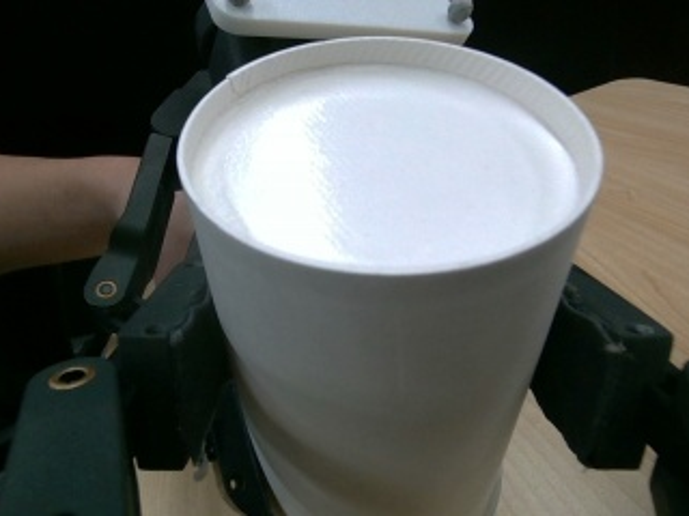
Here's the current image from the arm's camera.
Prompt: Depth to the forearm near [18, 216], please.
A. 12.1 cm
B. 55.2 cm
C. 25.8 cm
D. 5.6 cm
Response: C.

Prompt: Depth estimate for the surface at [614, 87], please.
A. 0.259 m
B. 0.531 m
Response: B.

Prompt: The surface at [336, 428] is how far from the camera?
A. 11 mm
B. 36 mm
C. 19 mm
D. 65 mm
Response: D.

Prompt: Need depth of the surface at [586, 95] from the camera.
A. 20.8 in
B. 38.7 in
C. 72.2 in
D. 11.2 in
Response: A.

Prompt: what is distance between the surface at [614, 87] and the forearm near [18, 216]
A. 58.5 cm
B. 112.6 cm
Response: A.

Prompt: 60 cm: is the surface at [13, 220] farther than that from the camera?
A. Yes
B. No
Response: B.

